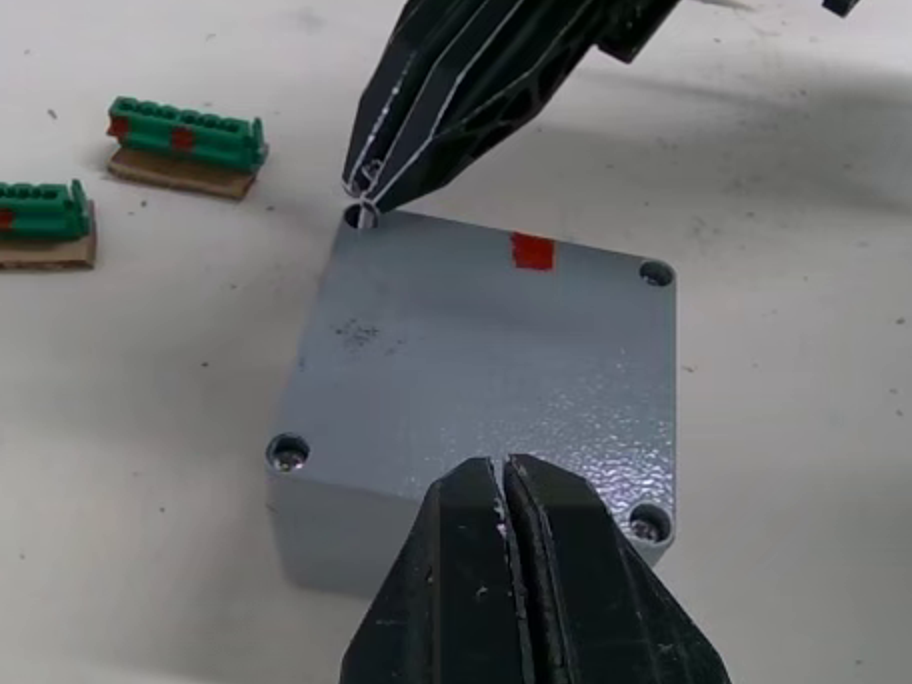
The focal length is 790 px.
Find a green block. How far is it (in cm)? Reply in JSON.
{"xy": [187, 135], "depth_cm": 24.4}
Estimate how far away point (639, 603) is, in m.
0.07
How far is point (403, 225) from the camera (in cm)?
16.9
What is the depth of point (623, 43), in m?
0.18
